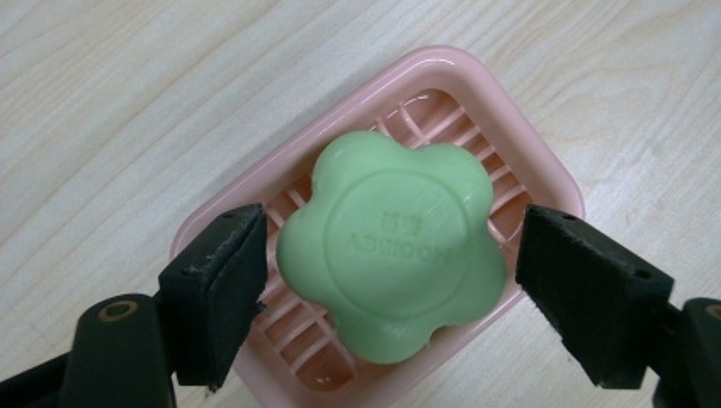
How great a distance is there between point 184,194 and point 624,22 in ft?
0.654

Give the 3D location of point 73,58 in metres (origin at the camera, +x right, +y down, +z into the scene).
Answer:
(-0.116, -0.059, 0.147)

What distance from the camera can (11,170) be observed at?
14.5cm

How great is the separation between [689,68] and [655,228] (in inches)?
2.80

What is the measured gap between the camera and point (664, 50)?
0.519ft

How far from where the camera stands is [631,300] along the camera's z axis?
64mm

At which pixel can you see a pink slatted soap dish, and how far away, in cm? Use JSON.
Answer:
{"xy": [543, 160], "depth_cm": 12.6}

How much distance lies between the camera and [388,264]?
97mm

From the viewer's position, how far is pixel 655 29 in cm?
15.8

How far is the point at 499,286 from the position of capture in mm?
101

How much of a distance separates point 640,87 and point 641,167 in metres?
0.035

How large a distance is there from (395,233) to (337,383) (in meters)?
0.071

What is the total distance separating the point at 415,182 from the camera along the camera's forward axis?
100mm

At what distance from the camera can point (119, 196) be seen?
14.6 centimetres

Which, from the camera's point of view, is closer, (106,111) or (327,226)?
(327,226)

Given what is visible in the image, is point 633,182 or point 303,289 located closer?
point 303,289

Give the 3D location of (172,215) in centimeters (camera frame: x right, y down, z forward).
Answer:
(-7.5, 0.4, 14.6)

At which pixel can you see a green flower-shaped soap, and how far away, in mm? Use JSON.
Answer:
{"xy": [391, 247], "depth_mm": 98}
